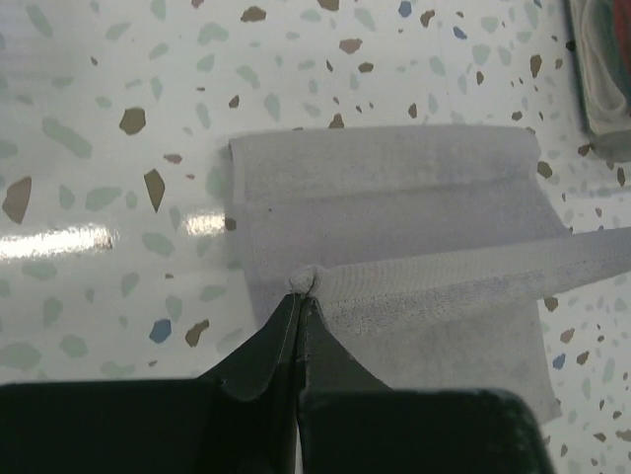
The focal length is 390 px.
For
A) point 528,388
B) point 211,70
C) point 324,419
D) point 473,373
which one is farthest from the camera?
point 528,388

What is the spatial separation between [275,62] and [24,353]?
9.66 inches

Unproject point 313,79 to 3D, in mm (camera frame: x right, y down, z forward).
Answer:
(-7, -121, 289)

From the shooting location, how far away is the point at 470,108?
340 millimetres

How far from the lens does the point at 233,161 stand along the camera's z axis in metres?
0.264

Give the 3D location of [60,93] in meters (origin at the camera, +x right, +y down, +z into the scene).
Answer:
(-0.159, -0.089, 0.231)

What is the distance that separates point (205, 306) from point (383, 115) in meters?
0.199

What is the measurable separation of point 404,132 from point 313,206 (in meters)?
0.100

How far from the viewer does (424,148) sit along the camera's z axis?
1.024ft

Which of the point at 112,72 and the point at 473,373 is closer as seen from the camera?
the point at 112,72

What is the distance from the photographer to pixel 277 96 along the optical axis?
0.913ft

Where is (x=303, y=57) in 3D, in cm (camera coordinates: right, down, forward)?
(-1.4, -13.6, 28.7)

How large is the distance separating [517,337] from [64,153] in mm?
377

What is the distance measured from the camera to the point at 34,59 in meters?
0.227

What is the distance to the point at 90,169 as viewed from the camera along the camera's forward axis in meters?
0.235

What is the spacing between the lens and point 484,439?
0.031 m

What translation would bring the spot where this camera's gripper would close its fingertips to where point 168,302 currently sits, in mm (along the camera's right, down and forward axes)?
(-91, 16, 99)

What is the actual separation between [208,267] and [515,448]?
244mm

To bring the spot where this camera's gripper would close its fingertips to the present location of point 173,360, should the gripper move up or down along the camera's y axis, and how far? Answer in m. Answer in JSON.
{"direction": "down", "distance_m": 0.053}

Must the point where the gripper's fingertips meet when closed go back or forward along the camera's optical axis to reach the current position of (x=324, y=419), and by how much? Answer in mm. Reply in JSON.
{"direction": "back", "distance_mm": 117}

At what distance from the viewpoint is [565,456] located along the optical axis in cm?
36.0

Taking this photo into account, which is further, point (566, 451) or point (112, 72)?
point (566, 451)

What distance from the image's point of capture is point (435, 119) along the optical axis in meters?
0.326

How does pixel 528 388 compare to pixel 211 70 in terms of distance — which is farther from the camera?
pixel 528 388

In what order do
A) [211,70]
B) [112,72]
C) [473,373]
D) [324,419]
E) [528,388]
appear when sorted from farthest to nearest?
[528,388] → [473,373] → [211,70] → [112,72] → [324,419]

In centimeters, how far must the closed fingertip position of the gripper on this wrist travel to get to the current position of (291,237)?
13.0
